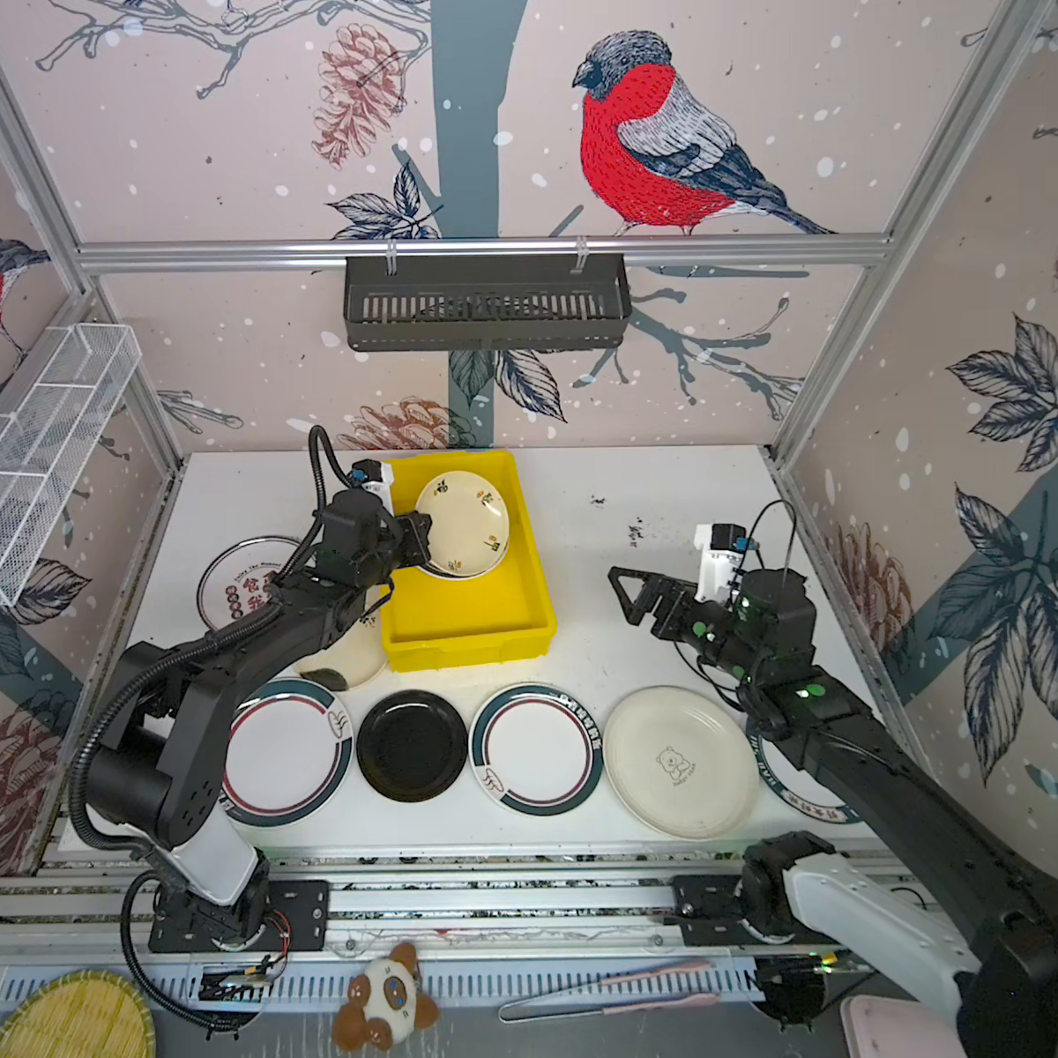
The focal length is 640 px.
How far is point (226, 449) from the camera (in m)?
1.293
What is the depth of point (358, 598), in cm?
70.7
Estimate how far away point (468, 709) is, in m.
0.911
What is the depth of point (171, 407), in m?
1.214
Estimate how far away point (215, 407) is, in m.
1.215
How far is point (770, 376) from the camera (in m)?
1.179
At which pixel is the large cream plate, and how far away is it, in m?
(681, 758), 0.863 m
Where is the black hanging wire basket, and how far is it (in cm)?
(420, 301), 97.6 cm
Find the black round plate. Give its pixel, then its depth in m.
(412, 745), 0.865 m
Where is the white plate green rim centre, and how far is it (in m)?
(535, 748), 0.865 m
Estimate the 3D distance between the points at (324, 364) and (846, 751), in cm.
94.0
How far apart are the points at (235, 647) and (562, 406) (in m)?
0.864
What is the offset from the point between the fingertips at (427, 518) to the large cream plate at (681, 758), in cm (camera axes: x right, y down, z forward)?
34.4, 32.2, -5.1
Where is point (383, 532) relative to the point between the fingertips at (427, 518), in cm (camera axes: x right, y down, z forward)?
-5.3, 1.5, -10.4
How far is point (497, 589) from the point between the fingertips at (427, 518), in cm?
20.2
